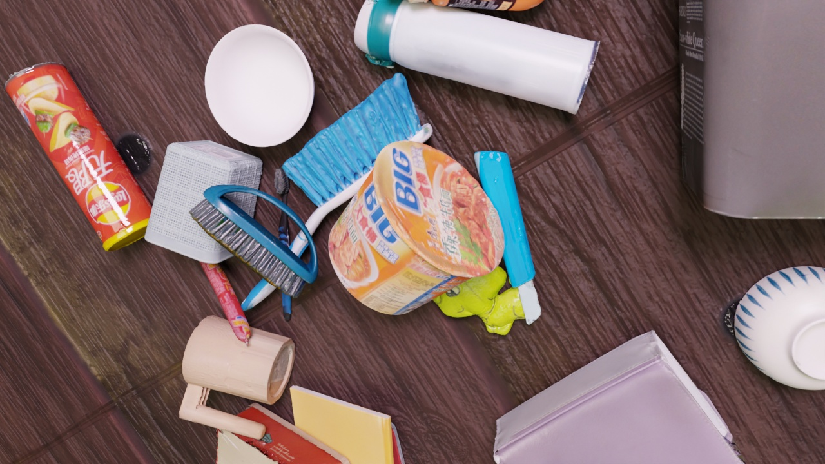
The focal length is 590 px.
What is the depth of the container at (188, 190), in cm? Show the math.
Edge pixels: (219, 144), (190, 258)
True size parallel to the image plane ≈ 13.1 cm
Size in pixels = √((219 − 190)² + (258 − 144)²) = 118 px
Distance = focal length × true size / size in pixels = 590 × 13.1 / 118 = 65.5 cm
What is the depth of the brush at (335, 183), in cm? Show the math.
Edge pixels: (241, 307), (428, 123)
True size parallel to the image plane ≈ 28.2 cm
Size in pixels = √((428 − 241)² + (307 − 123)²) = 262 px
Distance = focal length × true size / size in pixels = 590 × 28.2 / 262 = 63.5 cm
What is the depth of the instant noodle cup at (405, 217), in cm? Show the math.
Edge pixels: (331, 263), (482, 188)
True size parallel to the image plane ≈ 16.4 cm
Size in pixels = √((482 − 331)² + (263 − 188)²) = 169 px
Distance = focal length × true size / size in pixels = 590 × 16.4 / 169 = 57.3 cm
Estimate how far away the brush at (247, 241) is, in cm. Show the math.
Edge pixels: (205, 189), (317, 275)
True size parallel to the image plane ≈ 14.4 cm
Size in pixels = √((317 − 205)² + (275 − 189)²) = 141 px
Distance = focal length × true size / size in pixels = 590 × 14.4 / 141 = 60.3 cm
